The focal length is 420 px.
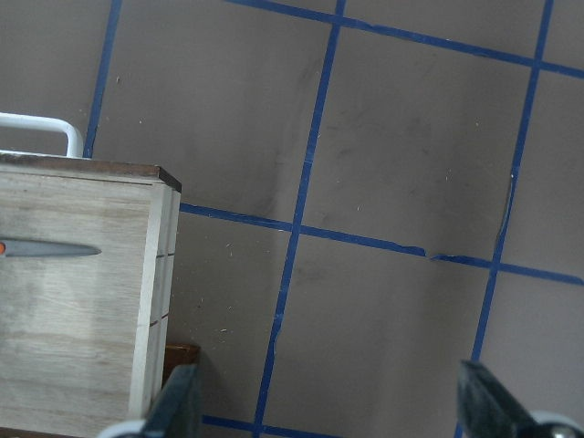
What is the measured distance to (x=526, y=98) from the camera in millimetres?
491

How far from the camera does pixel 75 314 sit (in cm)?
36.0

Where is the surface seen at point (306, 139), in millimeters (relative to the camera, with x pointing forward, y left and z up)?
(483, -15, 93)

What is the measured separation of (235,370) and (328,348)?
0.11 meters

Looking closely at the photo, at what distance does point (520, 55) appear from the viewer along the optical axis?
48.8cm

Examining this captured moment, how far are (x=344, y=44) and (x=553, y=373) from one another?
464 mm

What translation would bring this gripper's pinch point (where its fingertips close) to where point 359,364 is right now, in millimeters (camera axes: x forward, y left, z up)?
(338, -66, -112)

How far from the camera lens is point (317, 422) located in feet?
1.64

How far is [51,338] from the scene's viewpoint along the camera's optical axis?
35.8cm

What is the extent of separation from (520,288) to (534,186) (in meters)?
0.12

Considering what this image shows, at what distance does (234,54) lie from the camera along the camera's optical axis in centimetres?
47.4

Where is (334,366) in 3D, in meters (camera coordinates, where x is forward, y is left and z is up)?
(0.497, -0.048, -0.171)

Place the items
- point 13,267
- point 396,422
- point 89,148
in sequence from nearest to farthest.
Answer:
point 13,267
point 89,148
point 396,422

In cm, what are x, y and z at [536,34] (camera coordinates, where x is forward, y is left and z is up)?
(48.7, -28.1, 21.6)

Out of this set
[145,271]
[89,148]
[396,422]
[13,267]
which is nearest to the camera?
[145,271]

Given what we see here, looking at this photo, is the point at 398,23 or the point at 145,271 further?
the point at 398,23

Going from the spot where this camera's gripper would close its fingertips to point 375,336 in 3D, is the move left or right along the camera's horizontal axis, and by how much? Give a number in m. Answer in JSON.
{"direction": "right", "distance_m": 0.084}

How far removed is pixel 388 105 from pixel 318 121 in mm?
83

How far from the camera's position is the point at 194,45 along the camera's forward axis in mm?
472

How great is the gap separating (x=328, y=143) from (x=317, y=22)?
136 mm

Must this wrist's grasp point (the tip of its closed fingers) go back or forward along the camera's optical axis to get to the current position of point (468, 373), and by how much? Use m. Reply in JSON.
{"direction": "back", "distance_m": 0.025}

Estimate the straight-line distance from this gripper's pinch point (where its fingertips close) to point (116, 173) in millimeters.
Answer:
224

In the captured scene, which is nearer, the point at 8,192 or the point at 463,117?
the point at 8,192

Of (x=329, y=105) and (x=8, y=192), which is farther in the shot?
(x=329, y=105)

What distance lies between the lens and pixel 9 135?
468 mm

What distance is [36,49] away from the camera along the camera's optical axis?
0.47 metres

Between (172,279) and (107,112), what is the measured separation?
0.659 ft
